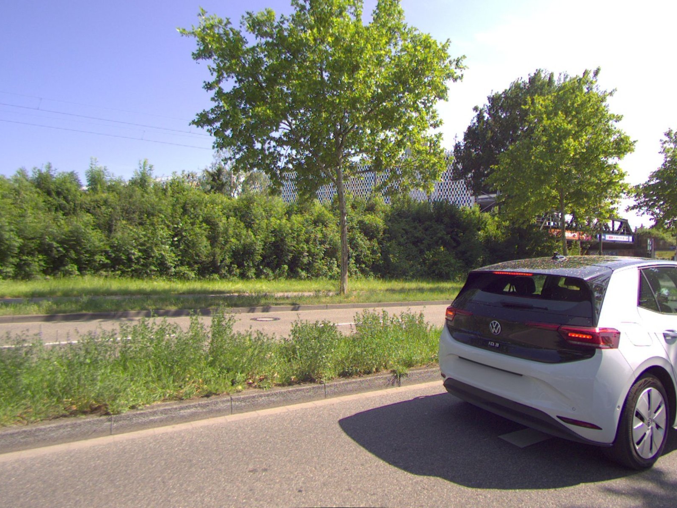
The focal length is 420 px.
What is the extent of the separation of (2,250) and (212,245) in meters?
9.62

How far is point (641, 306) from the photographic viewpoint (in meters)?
3.27

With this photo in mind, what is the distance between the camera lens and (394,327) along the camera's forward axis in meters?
6.55

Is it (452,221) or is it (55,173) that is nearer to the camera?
(55,173)

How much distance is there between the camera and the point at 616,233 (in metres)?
60.3

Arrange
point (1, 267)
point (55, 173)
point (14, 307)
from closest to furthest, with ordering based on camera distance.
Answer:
point (14, 307)
point (1, 267)
point (55, 173)

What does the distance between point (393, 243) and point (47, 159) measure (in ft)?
78.6

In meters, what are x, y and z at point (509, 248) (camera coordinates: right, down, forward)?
(14.53, -0.44, 35.27)

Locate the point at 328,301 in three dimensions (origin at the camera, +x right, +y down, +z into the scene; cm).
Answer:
(-34, 148, 1358)

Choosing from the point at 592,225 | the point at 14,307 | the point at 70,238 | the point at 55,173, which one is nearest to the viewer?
the point at 14,307

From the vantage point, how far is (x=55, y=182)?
2485 cm

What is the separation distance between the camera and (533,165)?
66.1ft

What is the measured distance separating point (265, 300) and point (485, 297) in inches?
400

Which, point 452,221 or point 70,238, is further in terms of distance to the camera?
point 452,221

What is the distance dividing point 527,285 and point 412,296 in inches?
481

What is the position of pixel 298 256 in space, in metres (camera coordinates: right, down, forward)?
(-2.48, 0.18, 26.08)

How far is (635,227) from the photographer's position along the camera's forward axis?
64.5 meters

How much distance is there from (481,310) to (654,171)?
38787mm

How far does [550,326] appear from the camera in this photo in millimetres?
2923

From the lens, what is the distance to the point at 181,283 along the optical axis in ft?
63.8

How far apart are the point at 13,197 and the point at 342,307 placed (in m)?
20.9

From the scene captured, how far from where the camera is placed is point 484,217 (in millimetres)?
41432

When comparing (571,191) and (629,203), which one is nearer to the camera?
(571,191)
